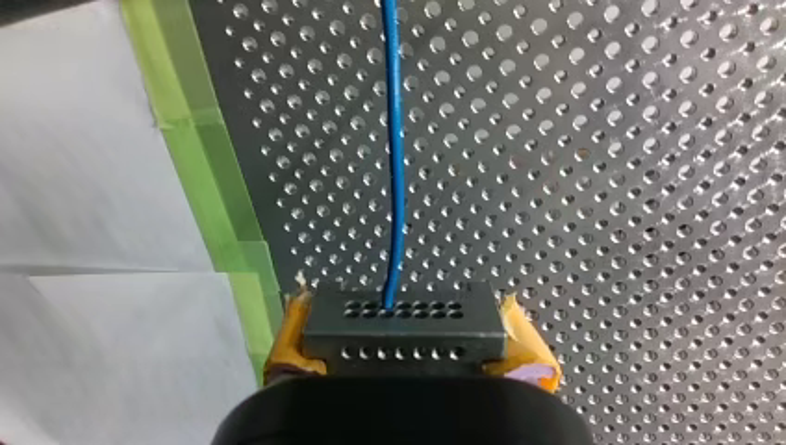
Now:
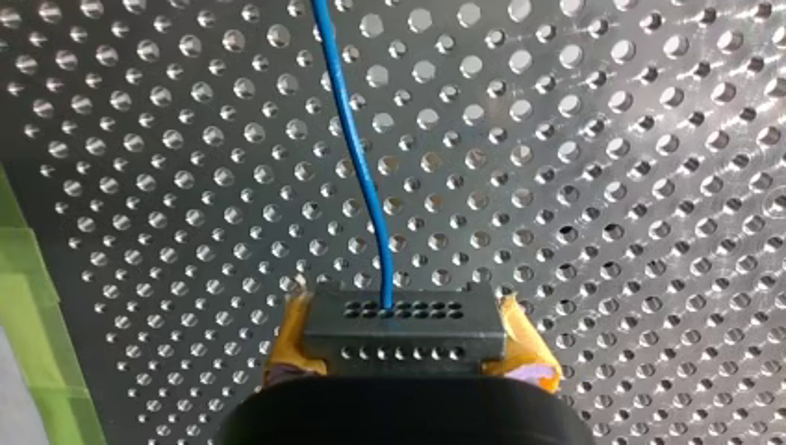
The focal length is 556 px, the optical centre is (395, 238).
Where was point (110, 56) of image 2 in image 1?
[331, 126]
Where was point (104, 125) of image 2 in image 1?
[323, 171]
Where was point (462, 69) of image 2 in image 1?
[573, 124]
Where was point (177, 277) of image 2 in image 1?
[364, 272]
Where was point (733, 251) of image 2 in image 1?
[775, 241]
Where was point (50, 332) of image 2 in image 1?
[271, 314]
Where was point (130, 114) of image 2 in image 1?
[342, 163]
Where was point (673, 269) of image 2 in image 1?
[731, 255]
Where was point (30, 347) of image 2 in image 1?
[254, 325]
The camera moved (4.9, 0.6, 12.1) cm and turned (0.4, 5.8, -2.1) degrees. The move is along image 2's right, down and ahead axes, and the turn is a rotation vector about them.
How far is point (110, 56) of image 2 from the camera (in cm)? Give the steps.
Same point in image 1: (331, 126)
Lens distortion: small
Without the rotation = (331, 126) rotated by (-0.4, -5.8, 2.1) degrees = (277, 125)
Parallax in x = 277 - 110 = 167 px
Pixels from centre = 277 - 395 = -118 px
Depth = (focal length * move right - pixels from centre * move ahead) / parallax = (556 * 4.9 - (-118) * 12.1) / 167 = (2724.4 - (-1427.8)) / 167 = 4152.2 / 167 = 24.9 cm
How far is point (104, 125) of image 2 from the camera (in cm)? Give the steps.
Same point in image 1: (323, 171)
Lens distortion: small
Without the rotation = (323, 171) rotated by (-0.4, -5.8, 2.1) degrees = (267, 170)
Parallax in x = 267 - 104 = 163 px
Pixels from centre = 267 - 395 = -128 px
Depth = (focal length * move right - pixels from centre * move ahead) / parallax = (556 * 4.9 - (-128) * 12.1) / 163 = (2724.4 - (-1548.8)) / 163 = 4273.2 / 163 = 26.2 cm
